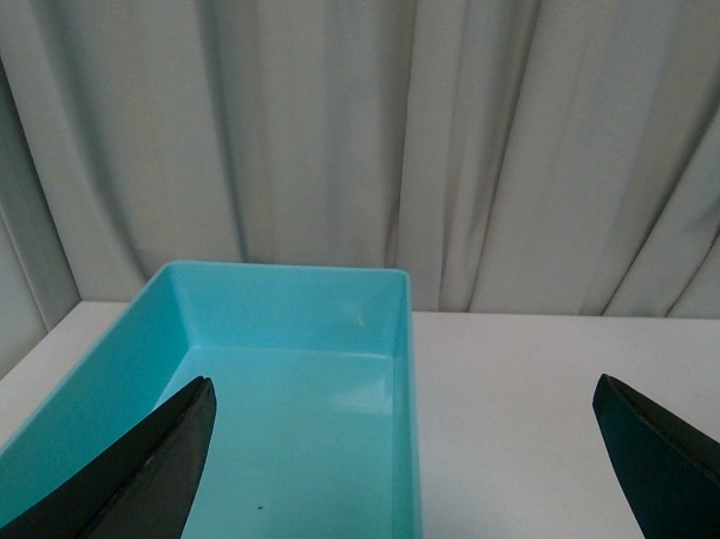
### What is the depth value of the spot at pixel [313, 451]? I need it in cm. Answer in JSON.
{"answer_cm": 38.5}

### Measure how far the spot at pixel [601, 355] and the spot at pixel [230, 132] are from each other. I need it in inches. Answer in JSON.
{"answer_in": 17.8}

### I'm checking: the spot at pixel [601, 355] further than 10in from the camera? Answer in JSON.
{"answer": true}

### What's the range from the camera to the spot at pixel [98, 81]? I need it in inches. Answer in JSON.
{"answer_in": 17.1}

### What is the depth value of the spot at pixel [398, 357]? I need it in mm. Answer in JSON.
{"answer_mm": 444}

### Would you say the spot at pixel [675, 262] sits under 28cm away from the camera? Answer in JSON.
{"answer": false}

